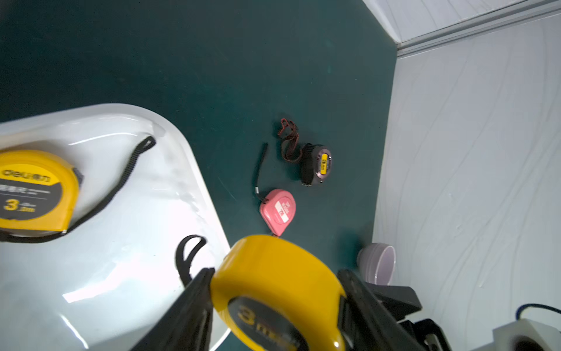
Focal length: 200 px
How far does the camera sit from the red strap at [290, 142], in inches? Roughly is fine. The red strap at [290, 142] sits about 13 inches away.
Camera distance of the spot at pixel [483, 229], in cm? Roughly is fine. Close to 44 centimetres.
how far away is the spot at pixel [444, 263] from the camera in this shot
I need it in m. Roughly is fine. Somewhere near 0.49 metres.
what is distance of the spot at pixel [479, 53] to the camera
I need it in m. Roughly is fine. It's 0.46 metres away.
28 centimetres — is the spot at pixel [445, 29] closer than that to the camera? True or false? False.
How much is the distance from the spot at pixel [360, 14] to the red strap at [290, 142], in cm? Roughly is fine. Around 31 centimetres.
